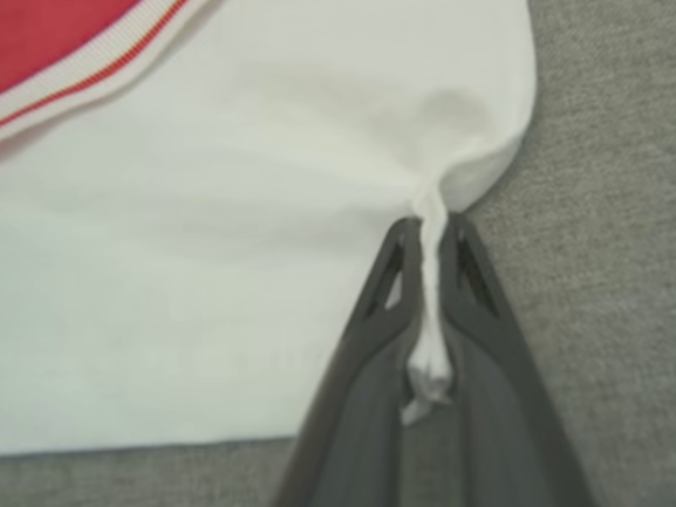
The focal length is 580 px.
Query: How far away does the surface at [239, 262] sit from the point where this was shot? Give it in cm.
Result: Approx. 10.8 cm.
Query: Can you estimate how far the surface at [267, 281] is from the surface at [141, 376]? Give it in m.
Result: Approx. 0.028 m.
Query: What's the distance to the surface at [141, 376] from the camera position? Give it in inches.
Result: Approx. 4.3 in.
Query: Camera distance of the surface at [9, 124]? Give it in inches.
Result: Approx. 5.0 in.
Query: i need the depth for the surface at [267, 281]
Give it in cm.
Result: Approx. 10.6 cm.
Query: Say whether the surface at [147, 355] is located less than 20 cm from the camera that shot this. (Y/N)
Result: Y.
